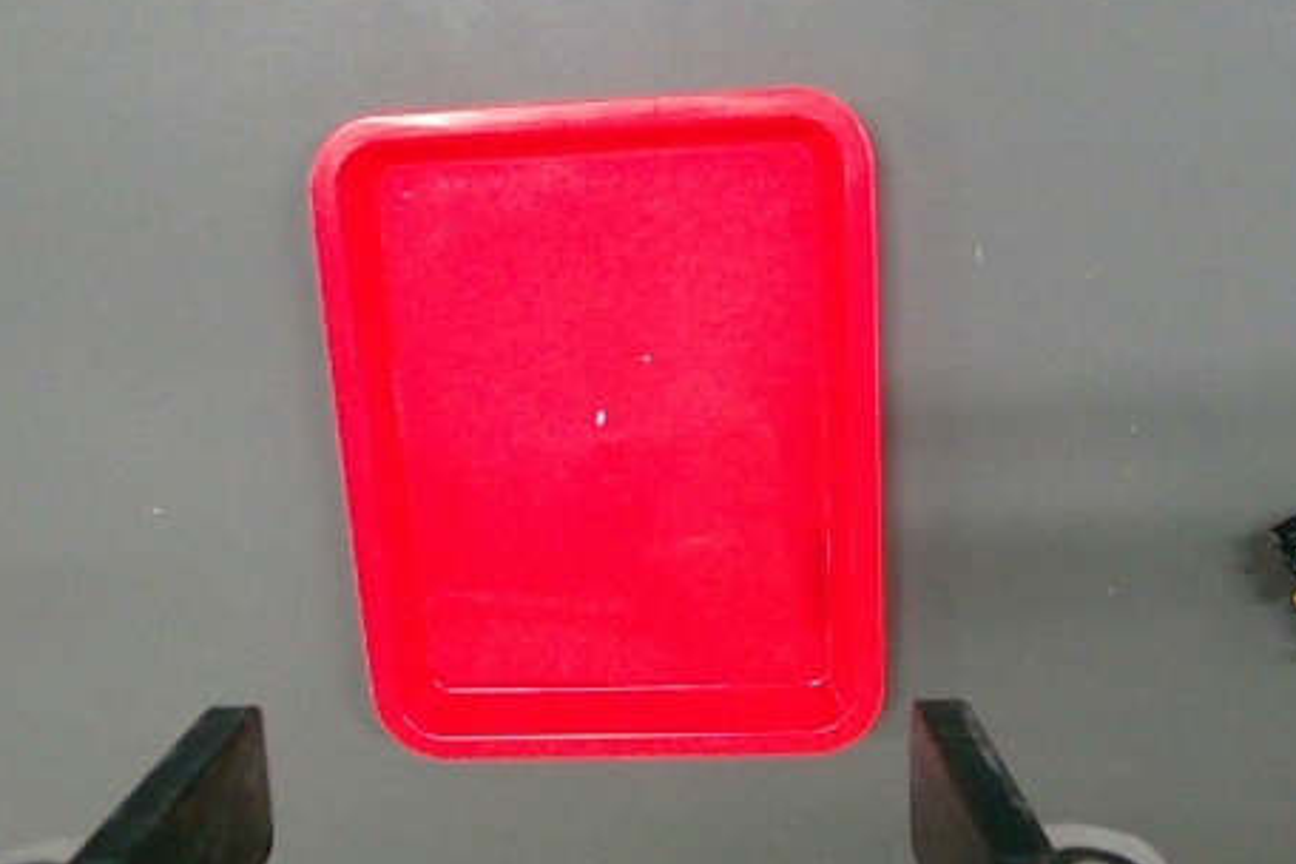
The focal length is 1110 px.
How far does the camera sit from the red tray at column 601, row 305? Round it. 55 centimetres.
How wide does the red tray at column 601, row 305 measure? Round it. 27 centimetres.
